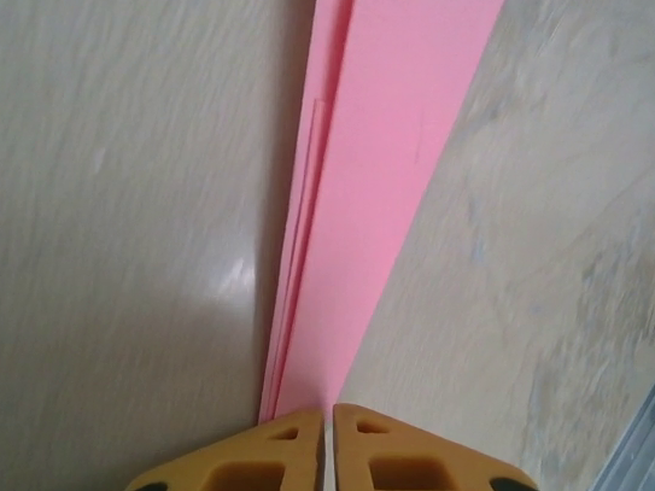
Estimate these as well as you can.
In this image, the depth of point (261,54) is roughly 2.8 inches.
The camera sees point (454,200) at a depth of 4.4 inches.
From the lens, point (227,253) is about 2.9 inches away.
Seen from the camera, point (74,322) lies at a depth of 2.4 inches.
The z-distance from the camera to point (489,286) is 5.1 inches.
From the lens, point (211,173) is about 2.7 inches away.
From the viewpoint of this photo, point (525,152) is 5.0 inches away.
